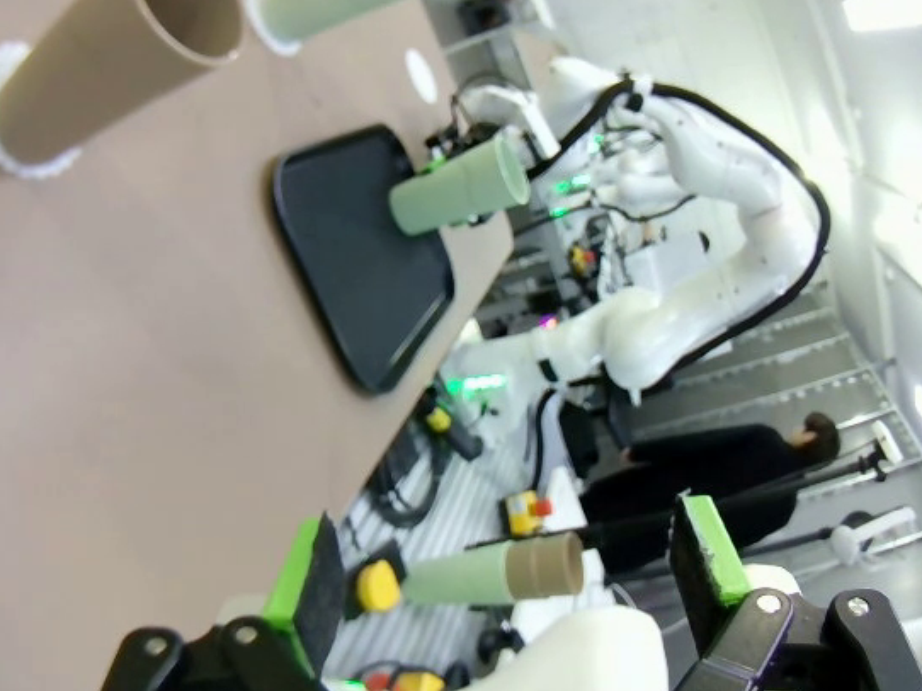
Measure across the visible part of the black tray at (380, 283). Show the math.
Actual span ≈ 26.3 cm
Opposite edges: (323, 144), (412, 357)
Apparent span = √((412 − 323)² + (357 − 144)²) = 231 px
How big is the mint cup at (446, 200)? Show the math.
Actual span ≈ 17.4 cm
Opposite edges: (398, 225), (519, 164)
Apparent span = √((519 − 398)² + (225 − 164)²) = 136 px
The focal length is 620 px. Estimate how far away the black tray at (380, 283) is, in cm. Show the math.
Distance from the camera = focal length × actual span ÷ apparent span = 620 × 26.3 ÷ 231 = 70.6 cm
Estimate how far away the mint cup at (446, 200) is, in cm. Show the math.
Distance from the camera = focal length × actual span ÷ apparent span = 620 × 17.4 ÷ 136 = 79.3 cm
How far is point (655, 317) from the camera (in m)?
1.01
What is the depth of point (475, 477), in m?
1.14
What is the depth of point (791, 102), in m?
4.70
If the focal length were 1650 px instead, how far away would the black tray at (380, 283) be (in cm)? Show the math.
Distance from the camera = focal length × actual span ÷ apparent span = 1650 × 26.3 ÷ 231 = 187.9 cm
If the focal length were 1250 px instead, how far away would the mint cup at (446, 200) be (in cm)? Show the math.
Distance from the camera = focal length × actual span ÷ apparent span = 1250 × 17.4 ÷ 136 = 159.9 cm
